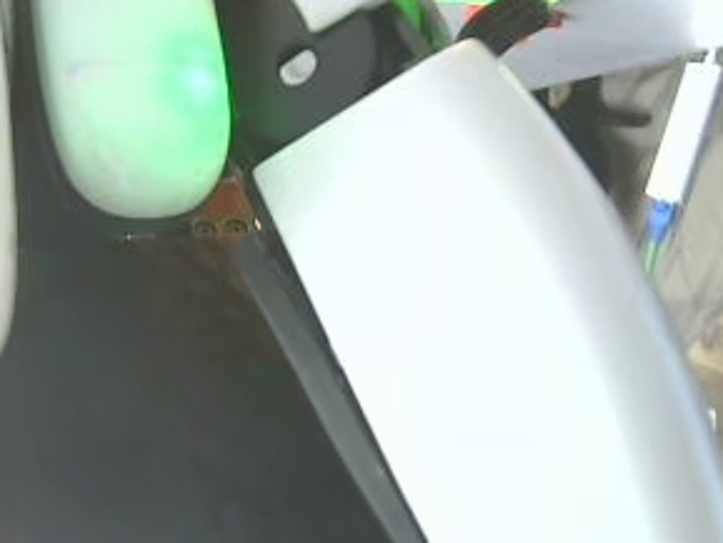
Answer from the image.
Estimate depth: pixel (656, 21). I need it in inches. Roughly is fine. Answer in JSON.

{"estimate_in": 19}

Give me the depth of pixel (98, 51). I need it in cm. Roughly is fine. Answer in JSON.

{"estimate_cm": 6}

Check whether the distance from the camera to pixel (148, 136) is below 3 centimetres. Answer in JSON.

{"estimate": false}

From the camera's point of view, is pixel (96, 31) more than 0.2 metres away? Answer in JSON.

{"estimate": false}

